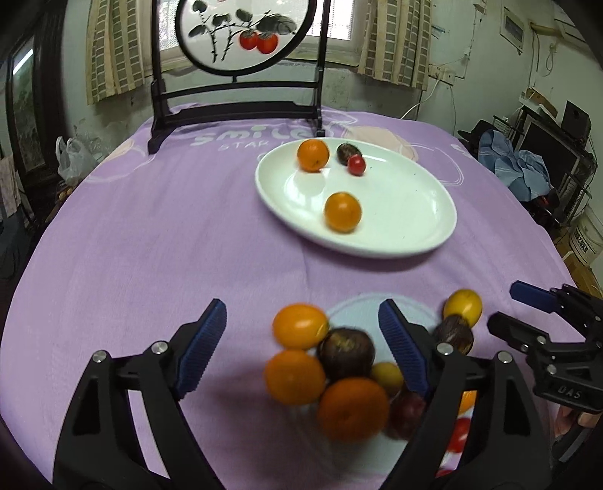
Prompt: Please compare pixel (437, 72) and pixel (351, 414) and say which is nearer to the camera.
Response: pixel (351, 414)

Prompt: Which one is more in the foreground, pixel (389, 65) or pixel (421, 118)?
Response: pixel (389, 65)

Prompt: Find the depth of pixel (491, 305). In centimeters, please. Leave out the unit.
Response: 18.1

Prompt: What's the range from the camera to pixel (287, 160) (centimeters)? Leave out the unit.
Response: 30.9

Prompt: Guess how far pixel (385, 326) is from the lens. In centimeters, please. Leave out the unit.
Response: 10.4

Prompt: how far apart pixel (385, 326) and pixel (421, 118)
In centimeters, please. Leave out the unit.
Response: 126.8

